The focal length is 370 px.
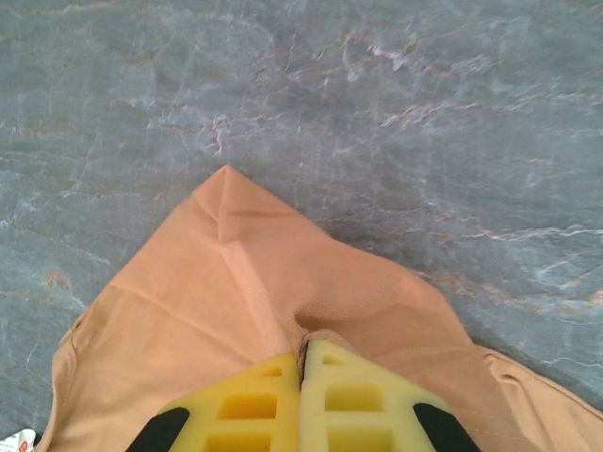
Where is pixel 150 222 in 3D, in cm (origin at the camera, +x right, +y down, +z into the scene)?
(-9.0, -0.3, 22.7)

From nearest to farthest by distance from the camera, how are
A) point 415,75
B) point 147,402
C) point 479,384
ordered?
point 479,384
point 415,75
point 147,402

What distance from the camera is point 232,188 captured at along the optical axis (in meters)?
0.211

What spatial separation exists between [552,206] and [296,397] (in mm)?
188

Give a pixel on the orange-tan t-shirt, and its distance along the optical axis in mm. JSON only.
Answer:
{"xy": [236, 283], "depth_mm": 213}

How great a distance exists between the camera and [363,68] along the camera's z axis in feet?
0.679

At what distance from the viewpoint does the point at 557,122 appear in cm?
19.1

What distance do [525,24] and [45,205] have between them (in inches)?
11.90

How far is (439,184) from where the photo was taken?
0.657 ft

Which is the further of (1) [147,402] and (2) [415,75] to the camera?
(1) [147,402]

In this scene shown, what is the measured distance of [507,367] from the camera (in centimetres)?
19.1

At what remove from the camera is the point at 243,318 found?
216mm

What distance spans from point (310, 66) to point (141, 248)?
0.148 metres

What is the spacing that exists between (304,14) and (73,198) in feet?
0.598

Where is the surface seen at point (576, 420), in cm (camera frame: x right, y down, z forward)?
(14.1, 9.8, 18.6)

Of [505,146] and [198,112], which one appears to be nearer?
[505,146]

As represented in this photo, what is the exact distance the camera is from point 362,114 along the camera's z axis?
207 millimetres

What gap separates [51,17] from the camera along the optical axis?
0.781 ft
